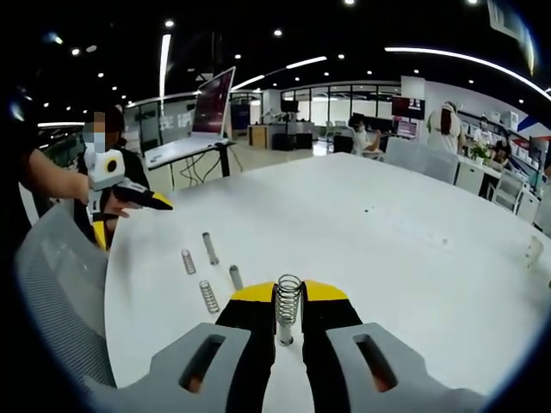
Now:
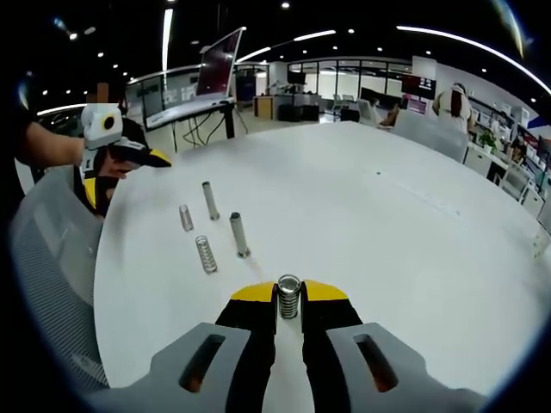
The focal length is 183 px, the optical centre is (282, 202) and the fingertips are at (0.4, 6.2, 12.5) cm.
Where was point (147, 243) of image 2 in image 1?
[154, 283]
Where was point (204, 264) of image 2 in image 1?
[207, 305]
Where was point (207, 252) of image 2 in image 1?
[210, 294]
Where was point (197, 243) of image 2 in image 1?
[201, 286]
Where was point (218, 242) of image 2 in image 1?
[218, 285]
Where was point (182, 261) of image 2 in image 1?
[187, 301]
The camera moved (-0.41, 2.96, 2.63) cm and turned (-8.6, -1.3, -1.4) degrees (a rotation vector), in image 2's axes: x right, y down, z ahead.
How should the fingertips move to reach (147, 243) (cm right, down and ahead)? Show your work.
Same point in image 1: (154, 283)
Lens distortion: too large to triangulate
Depth ≈ 20.9 cm
Right of the camera ≈ -19.8 cm
Down from the camera ≈ 5.9 cm
From the fingertips = (right, down, depth) − fingertips = (-19.8, 5.9, 20.9) − (0.4, 6.2, 12.5) = (-20.2, -0.3, 8.4) cm
Would the fingertips close on that exact spot? no
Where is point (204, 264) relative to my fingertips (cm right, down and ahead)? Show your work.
Same point in image 1: (207, 305)
Lens distortion: too large to triangulate
Depth ≈ 18.6 cm
Right of the camera ≈ -8.9 cm
Down from the camera ≈ 7.1 cm
From the fingertips = (right, down, depth) − fingertips = (-8.9, 7.1, 18.6) − (0.4, 6.2, 12.5) = (-9.3, 0.9, 6.1) cm
Would the fingertips close on that exact spot? no
